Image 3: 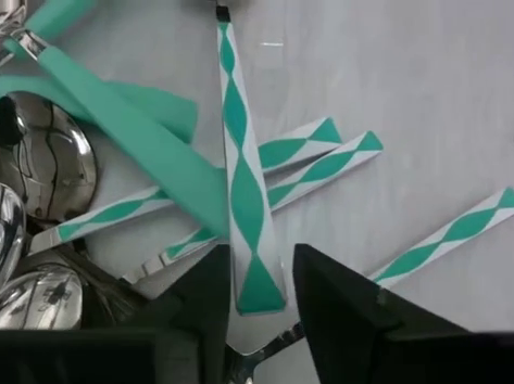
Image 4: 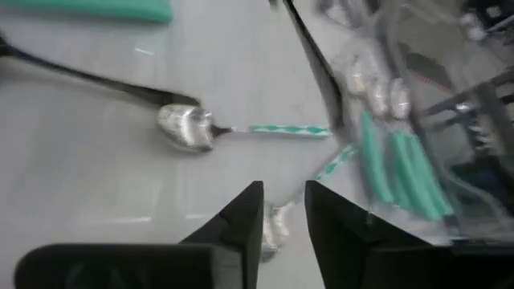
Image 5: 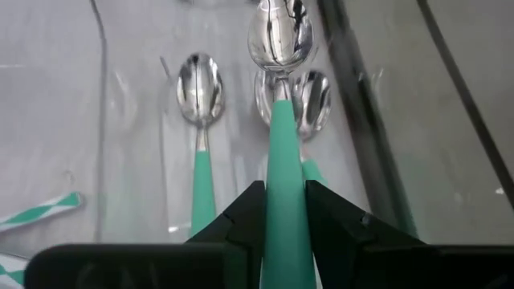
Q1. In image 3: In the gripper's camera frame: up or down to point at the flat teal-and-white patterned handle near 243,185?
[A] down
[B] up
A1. B

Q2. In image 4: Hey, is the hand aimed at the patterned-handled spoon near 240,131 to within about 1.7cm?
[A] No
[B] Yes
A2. A

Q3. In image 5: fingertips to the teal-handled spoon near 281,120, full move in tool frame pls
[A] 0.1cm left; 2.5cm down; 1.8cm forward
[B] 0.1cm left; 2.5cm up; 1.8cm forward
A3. B

